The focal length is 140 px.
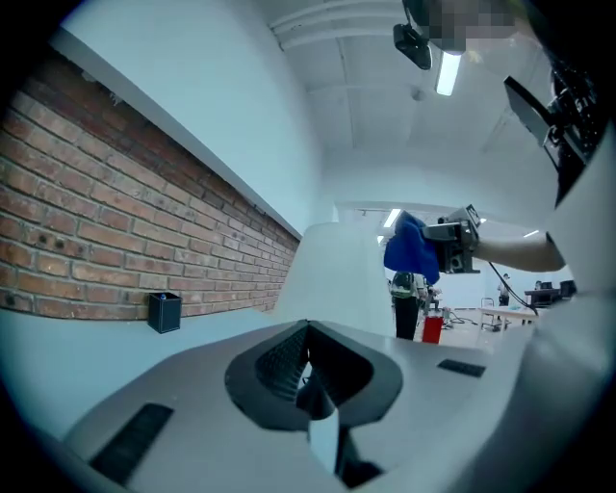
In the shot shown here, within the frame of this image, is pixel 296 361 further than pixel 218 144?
No

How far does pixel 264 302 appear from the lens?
1.12 m

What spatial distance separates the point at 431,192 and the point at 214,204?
2.52 metres

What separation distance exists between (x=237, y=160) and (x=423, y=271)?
2.605ft

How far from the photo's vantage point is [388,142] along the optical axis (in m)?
1.94

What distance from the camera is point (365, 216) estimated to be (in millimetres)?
4126

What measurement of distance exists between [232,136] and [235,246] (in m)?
0.58

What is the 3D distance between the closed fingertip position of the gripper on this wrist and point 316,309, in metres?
0.08

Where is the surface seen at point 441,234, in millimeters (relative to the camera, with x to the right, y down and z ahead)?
(260, -27, 221)

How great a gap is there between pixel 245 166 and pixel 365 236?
0.70m

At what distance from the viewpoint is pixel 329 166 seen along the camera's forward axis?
7.135 feet

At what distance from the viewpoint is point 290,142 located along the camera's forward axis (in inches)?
41.33

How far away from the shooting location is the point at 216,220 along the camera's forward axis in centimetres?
66.3

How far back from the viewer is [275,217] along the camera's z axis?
106.6 centimetres

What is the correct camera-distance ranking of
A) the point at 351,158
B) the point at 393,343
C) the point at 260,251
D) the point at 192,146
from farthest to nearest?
the point at 351,158
the point at 260,251
the point at 192,146
the point at 393,343

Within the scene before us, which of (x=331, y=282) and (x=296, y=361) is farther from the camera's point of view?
(x=331, y=282)

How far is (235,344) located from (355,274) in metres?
0.16

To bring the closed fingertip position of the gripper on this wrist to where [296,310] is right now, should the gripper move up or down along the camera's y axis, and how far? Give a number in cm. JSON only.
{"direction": "down", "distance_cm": 3.3}

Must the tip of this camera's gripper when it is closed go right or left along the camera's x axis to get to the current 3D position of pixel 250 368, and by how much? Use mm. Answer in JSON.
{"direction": "left", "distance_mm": 32}

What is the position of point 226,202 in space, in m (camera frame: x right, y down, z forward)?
(-0.434, -0.249, 0.715)

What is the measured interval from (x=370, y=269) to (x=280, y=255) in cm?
120.3

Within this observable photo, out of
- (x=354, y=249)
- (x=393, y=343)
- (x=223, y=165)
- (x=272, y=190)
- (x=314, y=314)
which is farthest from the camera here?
(x=272, y=190)

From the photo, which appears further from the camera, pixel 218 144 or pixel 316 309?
pixel 218 144

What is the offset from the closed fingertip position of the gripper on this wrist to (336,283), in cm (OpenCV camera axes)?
(3.2, -0.7, 7.8)

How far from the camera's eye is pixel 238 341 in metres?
0.07

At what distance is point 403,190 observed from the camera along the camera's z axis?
1752mm

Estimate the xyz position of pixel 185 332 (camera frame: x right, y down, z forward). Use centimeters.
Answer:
(-43.5, 30.3, 38.7)
